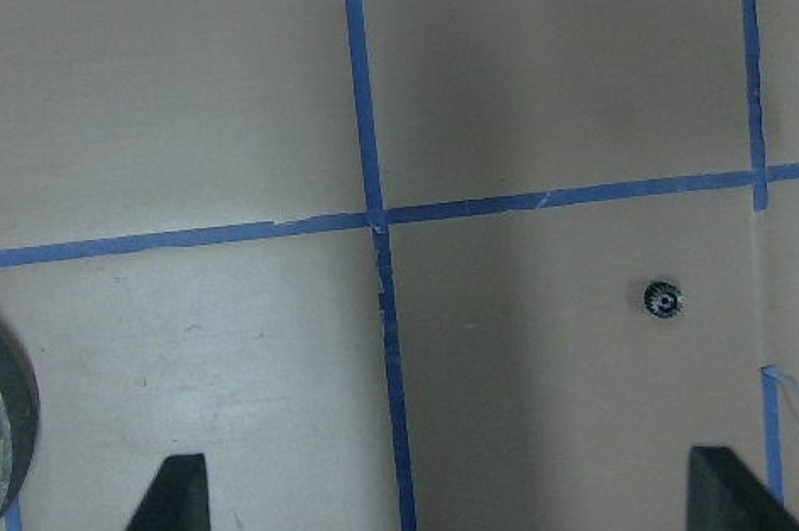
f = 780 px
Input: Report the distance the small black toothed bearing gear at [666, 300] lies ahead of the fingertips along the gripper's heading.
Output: Approx. 0.329 m.
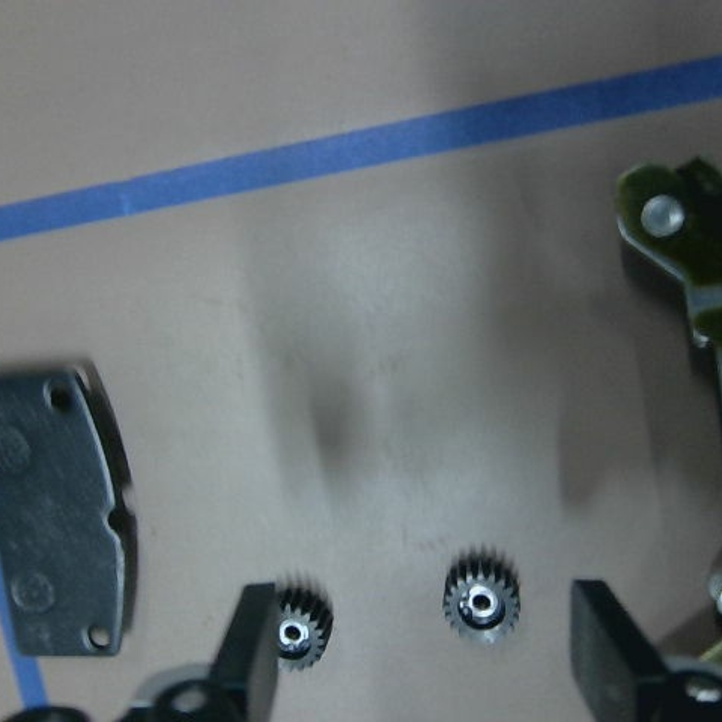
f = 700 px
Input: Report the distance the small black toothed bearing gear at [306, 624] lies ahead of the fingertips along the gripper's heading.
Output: Approx. 0.040 m.
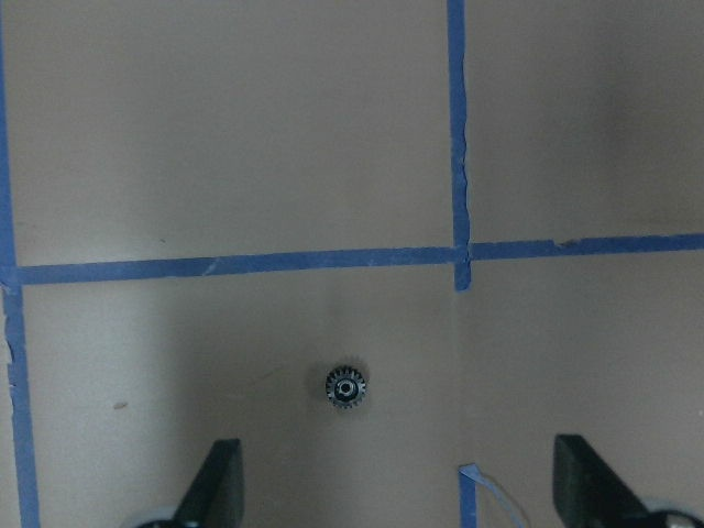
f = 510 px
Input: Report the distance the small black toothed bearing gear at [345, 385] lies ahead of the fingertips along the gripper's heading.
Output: Approx. 0.121 m.
